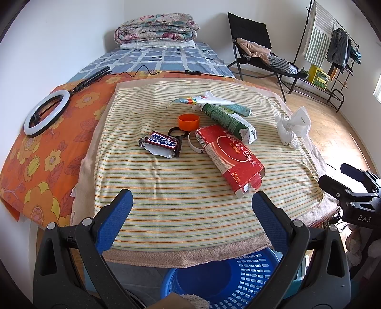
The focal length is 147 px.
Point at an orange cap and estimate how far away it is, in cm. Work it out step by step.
Location: (188, 122)
Edges: (178, 122), (199, 122)
Size in pixels = 199 - 178 = 21 px
True size ≈ 4.5 cm
Distance = focal length · true size / size in pixels = 147 · 4.5 / 21 = 31.5 cm
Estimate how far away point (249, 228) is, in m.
0.206
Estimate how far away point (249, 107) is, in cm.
42.8
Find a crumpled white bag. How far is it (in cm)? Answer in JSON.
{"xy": [291, 125], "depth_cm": 33.0}
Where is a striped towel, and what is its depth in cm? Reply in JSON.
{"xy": [180, 190], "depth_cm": 23.7}
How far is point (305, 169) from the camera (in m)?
0.295
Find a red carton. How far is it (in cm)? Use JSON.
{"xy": [229, 156], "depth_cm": 26.0}
